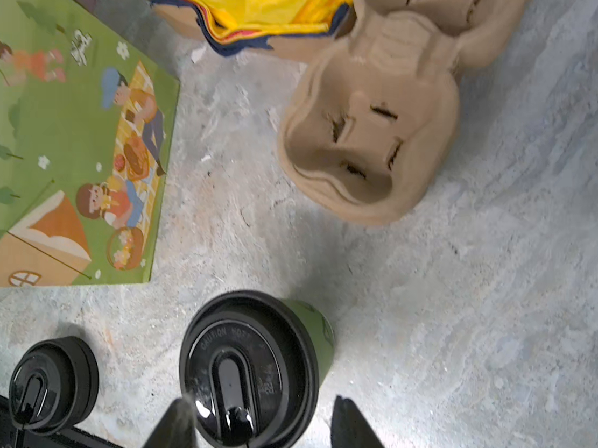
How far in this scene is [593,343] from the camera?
0.263 m

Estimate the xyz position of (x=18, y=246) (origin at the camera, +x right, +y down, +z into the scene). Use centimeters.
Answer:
(-19.9, 1.5, 23.4)

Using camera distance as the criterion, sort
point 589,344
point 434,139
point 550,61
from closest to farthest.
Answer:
1. point 434,139
2. point 589,344
3. point 550,61

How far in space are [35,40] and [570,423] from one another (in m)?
0.433

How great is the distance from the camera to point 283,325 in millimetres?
208

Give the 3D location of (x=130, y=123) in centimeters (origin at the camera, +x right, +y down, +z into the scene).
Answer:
(-15.9, -8.9, 32.1)

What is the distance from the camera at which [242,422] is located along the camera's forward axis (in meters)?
0.194

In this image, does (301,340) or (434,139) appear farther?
(434,139)

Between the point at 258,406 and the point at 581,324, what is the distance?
219 mm

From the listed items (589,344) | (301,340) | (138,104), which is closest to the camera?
(301,340)

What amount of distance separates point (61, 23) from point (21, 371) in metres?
0.324

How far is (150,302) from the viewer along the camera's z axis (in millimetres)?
366

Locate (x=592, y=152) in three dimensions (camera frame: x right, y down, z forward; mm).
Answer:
(197, -46, 274)

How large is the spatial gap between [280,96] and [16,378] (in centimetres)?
38.5

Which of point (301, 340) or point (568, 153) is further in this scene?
point (568, 153)

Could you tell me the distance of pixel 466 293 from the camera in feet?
0.938

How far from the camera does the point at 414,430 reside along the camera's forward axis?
0.939ft

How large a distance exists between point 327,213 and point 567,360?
0.185m

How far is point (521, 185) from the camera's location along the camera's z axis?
283 mm

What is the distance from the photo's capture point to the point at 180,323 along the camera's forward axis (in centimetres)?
35.3

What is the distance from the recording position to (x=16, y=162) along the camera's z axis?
0.228 metres

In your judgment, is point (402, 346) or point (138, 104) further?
point (138, 104)
